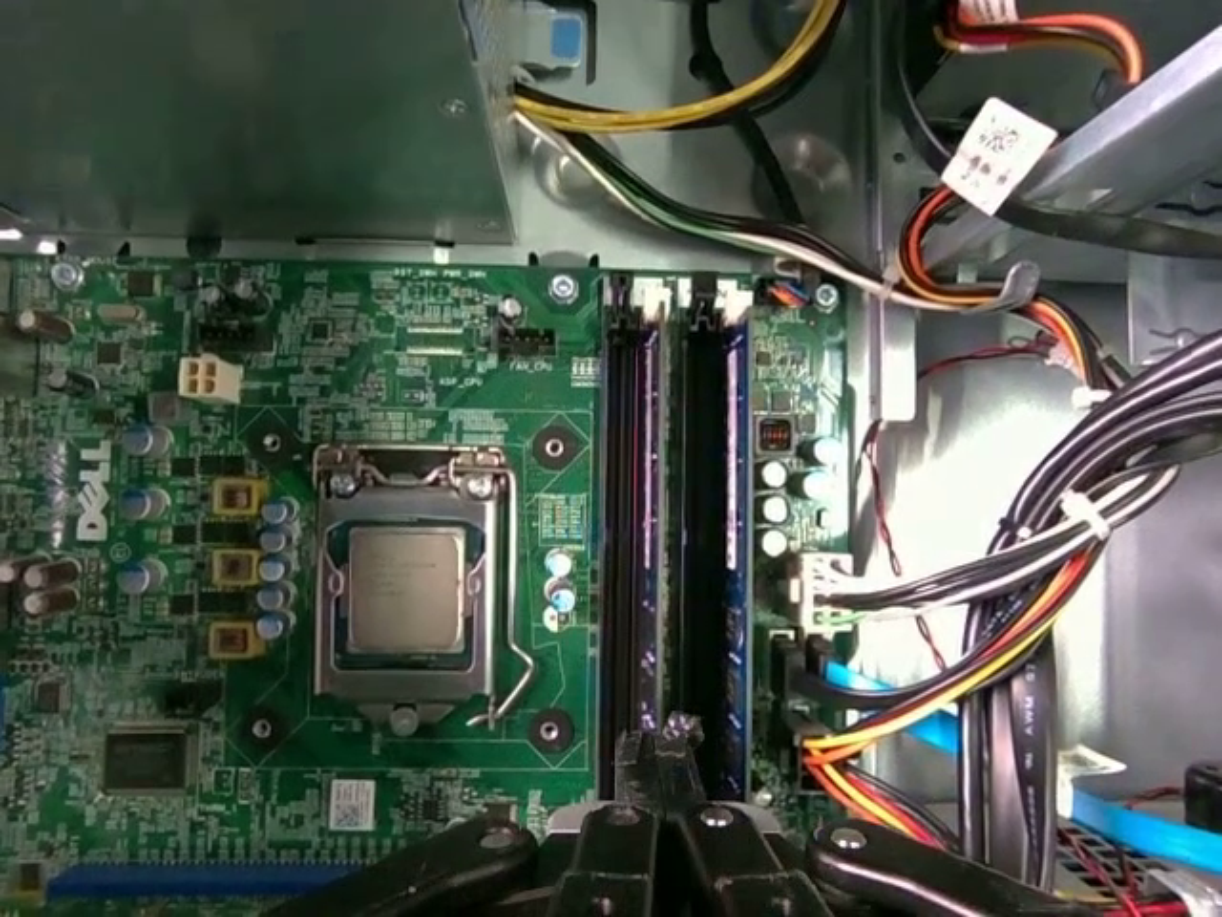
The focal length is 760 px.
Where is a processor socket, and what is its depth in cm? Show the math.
Location: (411, 595)
Edges: (406, 526), (406, 654)
Apparent size = 654 - 526 = 128 px
Real size: about 3.3 cm
Distance = focal length * real size / apparent size = 760 * 3.3 / 128 = 19.6 cm
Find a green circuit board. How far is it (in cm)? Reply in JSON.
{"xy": [403, 344], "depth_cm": 20.4}
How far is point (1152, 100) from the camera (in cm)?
11.3
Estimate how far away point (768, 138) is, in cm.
22.2
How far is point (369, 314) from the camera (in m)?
0.204
